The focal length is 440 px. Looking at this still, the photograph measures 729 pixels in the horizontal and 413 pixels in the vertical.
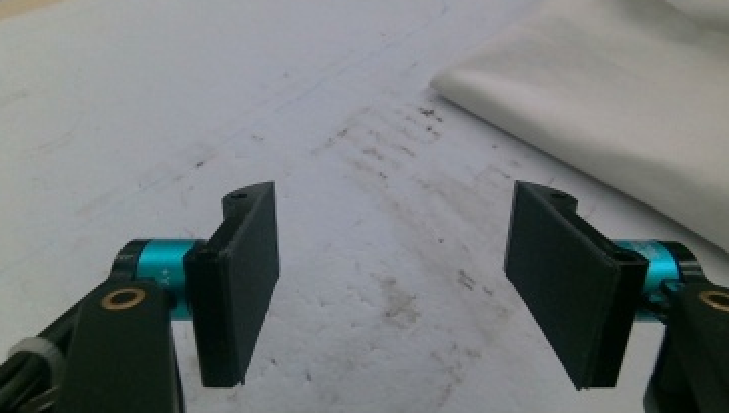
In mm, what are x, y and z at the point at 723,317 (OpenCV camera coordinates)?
(55, 17, 67)

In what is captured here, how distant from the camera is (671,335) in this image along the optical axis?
70mm

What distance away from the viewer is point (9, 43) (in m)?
0.275

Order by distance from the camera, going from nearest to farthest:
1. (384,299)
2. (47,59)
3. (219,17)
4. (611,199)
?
(384,299) → (611,199) → (47,59) → (219,17)

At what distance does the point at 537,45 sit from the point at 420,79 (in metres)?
0.070

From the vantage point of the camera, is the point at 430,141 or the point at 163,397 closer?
the point at 163,397

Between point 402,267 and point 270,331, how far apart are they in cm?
5.9

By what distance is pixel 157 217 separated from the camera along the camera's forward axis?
0.194m

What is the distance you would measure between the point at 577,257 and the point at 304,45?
0.248 metres

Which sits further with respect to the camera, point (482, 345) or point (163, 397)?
point (482, 345)

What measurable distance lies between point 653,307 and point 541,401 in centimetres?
8.8

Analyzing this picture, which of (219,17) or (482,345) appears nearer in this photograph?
(482,345)

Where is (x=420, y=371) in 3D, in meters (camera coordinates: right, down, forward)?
(0.020, 0.060, 0.157)

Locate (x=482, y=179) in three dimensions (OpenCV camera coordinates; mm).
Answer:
(59, -13, 218)

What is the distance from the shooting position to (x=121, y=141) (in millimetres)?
223

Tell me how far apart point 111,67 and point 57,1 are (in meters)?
0.105

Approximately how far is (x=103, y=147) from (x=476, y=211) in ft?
0.623

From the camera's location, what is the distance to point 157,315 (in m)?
0.065

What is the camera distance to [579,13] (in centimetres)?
28.3

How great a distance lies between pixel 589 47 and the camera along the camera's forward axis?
263mm

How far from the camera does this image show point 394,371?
156 mm

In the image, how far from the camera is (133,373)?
0.054 metres

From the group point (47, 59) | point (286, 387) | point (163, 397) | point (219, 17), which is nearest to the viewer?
point (163, 397)
